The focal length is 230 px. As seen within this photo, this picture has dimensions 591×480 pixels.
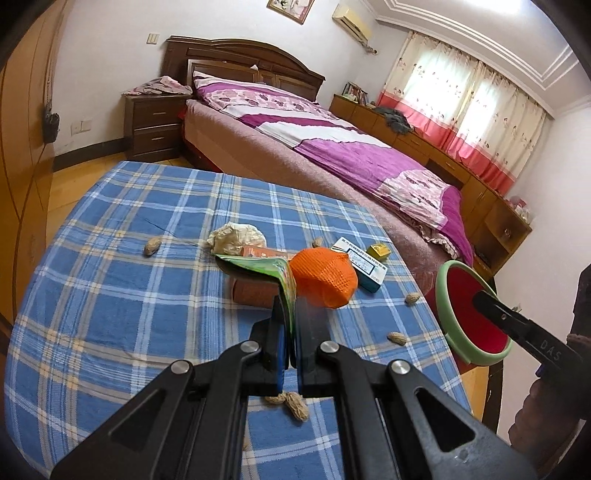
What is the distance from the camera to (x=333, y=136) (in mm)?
1389

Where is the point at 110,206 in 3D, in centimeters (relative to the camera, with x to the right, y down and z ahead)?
(-26.4, -5.5, 24.7)

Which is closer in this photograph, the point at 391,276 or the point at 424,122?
the point at 391,276

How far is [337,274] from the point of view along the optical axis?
0.742 feet

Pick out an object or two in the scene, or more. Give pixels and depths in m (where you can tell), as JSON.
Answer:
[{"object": "purple quilt", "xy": [332, 148], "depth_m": 0.987}, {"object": "green paper carton", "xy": [264, 269], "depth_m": 0.099}, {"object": "blue plaid table", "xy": [129, 295], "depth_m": 0.180}, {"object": "dark nightstand", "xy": [155, 126], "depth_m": 1.206}, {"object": "orange net ball", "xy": [323, 283]}]

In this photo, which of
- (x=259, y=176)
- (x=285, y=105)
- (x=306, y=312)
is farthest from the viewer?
(x=285, y=105)

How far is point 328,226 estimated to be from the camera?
0.395 metres

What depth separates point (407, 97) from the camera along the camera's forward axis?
100.05 inches

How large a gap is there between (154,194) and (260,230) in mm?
180

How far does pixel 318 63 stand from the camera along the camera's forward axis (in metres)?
2.249

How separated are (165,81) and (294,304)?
180.5cm

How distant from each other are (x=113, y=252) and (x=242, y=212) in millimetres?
200

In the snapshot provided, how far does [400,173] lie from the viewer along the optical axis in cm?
116.7

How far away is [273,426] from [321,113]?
252.2 centimetres

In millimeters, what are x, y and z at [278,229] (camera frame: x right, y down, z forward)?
(-22, -22, 340)

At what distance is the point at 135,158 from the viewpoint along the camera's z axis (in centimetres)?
123.4

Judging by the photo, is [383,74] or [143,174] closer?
[143,174]

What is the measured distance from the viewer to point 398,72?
94.46 inches
